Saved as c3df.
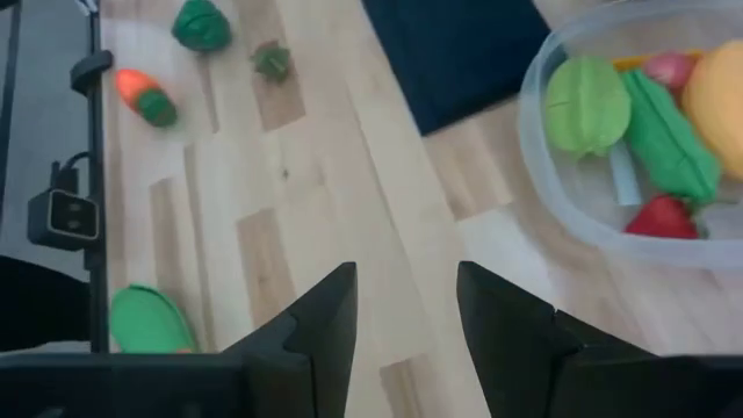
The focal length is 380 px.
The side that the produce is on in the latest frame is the right.
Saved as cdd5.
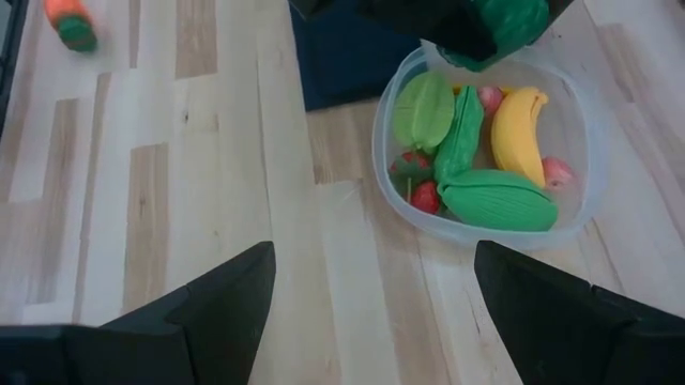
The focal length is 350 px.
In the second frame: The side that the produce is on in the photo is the right.
